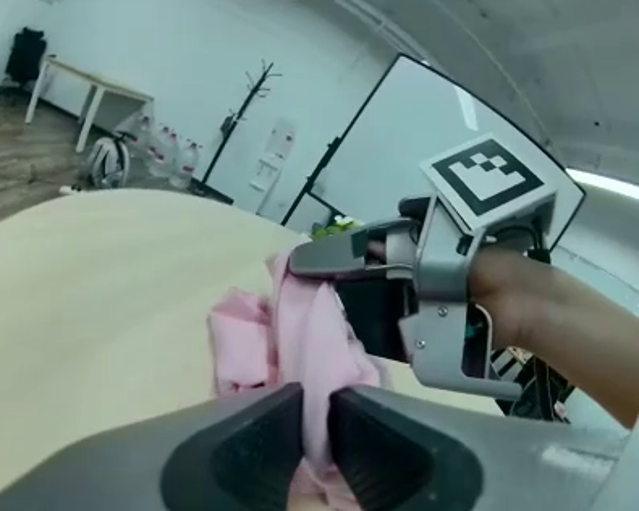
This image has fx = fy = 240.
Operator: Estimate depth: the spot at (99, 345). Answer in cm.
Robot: 13.9
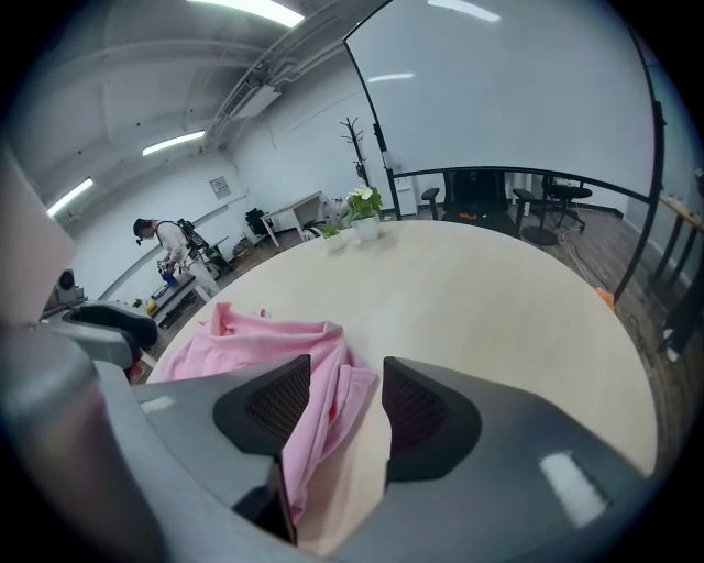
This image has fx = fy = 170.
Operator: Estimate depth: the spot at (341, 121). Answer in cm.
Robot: 209.8
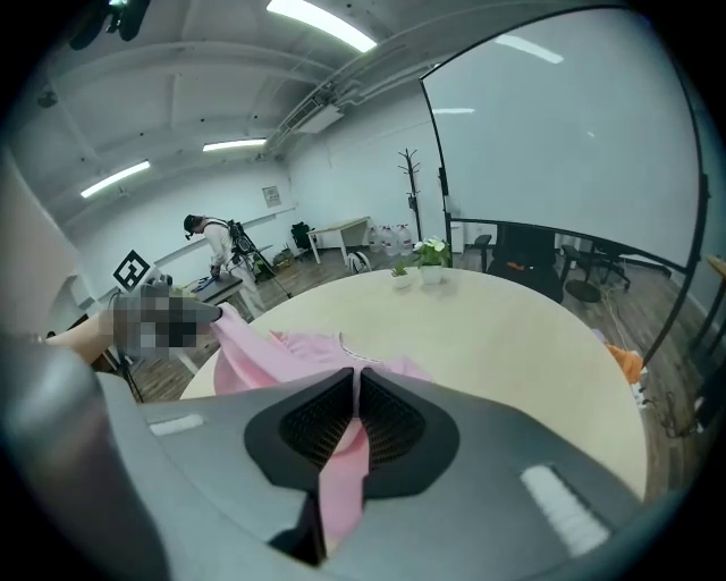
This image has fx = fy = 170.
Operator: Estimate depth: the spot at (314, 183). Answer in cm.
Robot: 386.8
